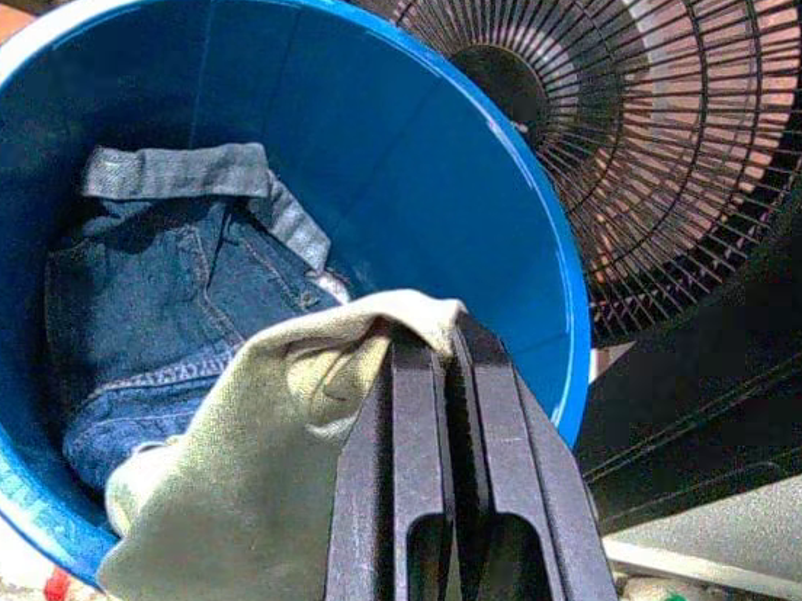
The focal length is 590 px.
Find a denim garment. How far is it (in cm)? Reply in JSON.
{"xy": [191, 253], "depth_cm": 38.2}
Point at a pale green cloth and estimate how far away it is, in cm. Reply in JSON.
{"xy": [223, 510], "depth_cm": 12.1}
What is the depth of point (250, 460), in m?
0.114
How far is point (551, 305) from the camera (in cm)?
32.2
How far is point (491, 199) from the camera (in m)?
0.356
